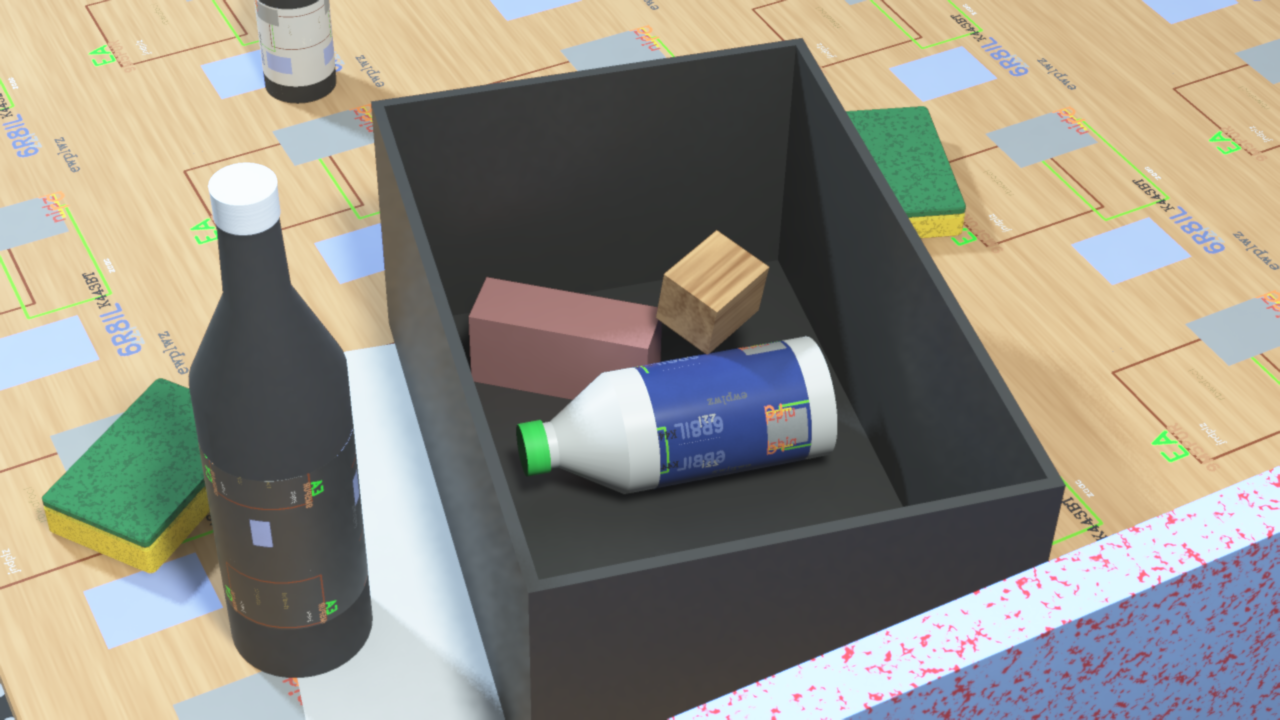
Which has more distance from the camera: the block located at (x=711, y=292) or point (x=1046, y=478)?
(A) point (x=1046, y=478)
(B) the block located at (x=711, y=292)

B

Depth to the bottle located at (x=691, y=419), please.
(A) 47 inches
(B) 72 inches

A

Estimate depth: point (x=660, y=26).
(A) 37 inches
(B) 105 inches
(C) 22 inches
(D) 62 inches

D

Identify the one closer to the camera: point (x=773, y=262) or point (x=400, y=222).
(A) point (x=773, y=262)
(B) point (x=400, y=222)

B

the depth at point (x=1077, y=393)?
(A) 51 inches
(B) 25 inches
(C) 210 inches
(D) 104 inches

A

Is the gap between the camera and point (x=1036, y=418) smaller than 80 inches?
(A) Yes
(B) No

A

